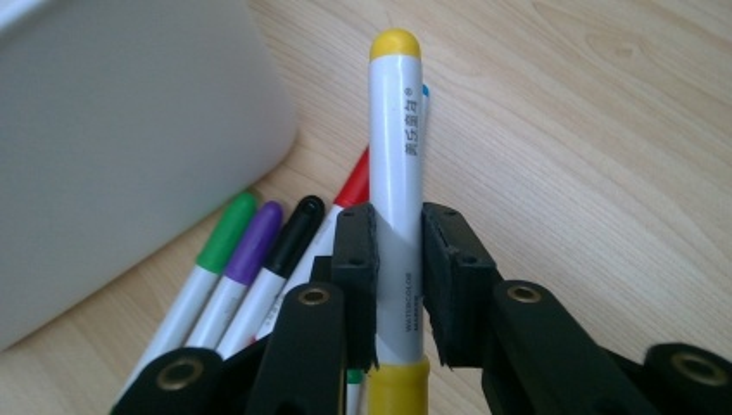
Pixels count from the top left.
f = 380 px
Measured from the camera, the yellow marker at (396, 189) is 94 millimetres away.
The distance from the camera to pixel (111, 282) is 218 millimetres.
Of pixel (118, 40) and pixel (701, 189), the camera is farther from pixel (701, 189).
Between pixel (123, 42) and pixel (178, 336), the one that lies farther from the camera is pixel (178, 336).
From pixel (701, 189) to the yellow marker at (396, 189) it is 202 millimetres.
